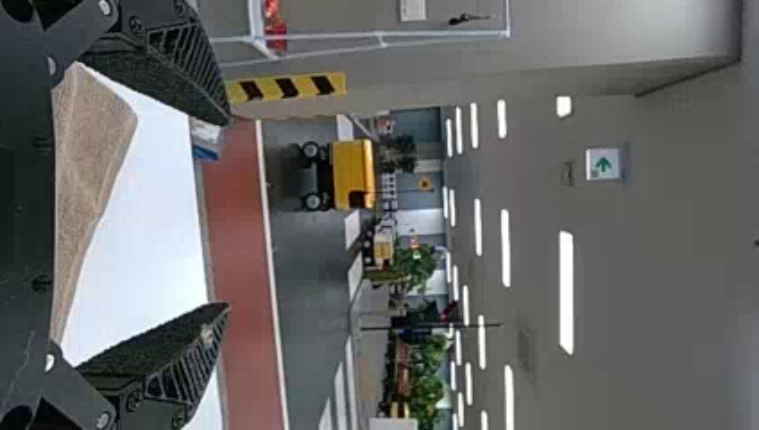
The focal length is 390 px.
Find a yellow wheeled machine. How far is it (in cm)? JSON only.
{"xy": [344, 158], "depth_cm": 406.2}
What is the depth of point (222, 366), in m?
2.219
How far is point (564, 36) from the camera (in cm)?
185.9
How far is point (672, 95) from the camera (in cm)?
230.1
